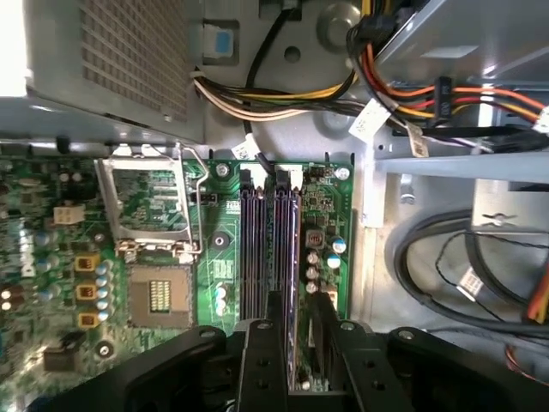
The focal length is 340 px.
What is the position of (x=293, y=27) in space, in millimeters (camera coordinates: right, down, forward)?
(11, -109, 202)

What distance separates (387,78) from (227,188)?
0.355ft

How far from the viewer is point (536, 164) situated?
0.249 feet

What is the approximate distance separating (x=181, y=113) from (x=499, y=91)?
165mm

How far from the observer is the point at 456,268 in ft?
0.742

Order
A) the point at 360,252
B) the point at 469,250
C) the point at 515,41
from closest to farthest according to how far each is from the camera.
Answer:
1. the point at 515,41
2. the point at 469,250
3. the point at 360,252

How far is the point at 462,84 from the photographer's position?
0.182m

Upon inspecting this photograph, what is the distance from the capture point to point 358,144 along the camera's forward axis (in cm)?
21.0

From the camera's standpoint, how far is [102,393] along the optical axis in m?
0.074

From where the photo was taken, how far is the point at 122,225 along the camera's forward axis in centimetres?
20.3

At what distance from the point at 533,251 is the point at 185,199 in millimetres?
227

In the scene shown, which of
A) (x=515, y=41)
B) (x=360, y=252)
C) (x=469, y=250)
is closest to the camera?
(x=515, y=41)

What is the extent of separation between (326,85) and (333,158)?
44 millimetres

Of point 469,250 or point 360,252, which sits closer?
point 469,250

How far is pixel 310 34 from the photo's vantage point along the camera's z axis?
0.202 meters

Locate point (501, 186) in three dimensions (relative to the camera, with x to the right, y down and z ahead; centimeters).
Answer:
(10.9, -1.1, 16.2)

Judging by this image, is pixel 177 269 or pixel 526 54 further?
pixel 177 269

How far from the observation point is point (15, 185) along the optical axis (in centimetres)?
20.4

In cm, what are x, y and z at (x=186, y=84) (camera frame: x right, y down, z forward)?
(-4.5, -6.3, 17.0)

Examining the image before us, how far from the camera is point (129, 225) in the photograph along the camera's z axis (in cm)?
20.7

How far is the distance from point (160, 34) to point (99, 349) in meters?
0.194

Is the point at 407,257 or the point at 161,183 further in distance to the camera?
the point at 407,257
